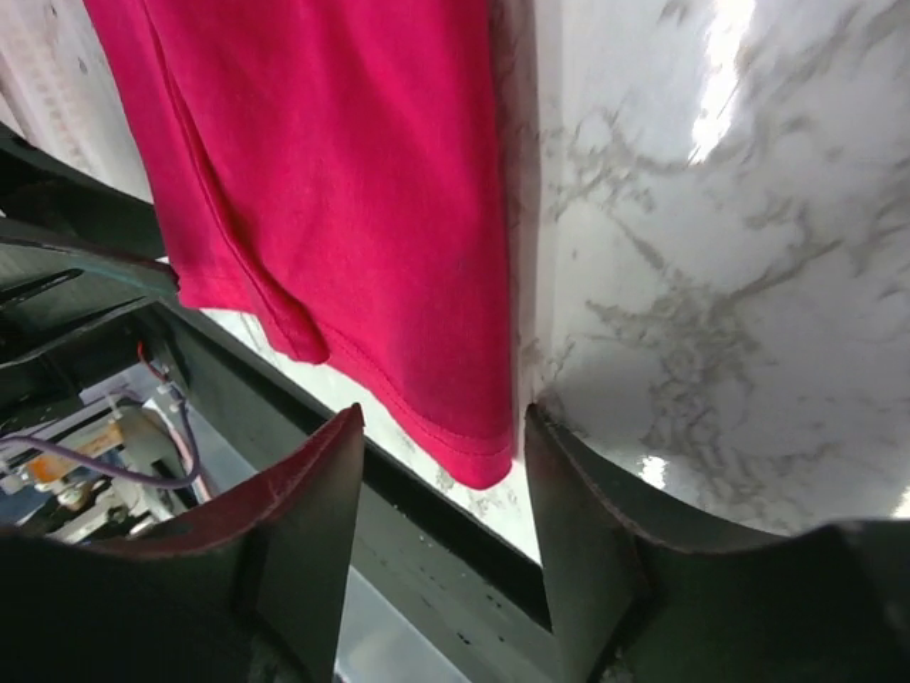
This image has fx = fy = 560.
Distance from the fingertips to the red t-shirt at (x=314, y=134): 0.079 m.
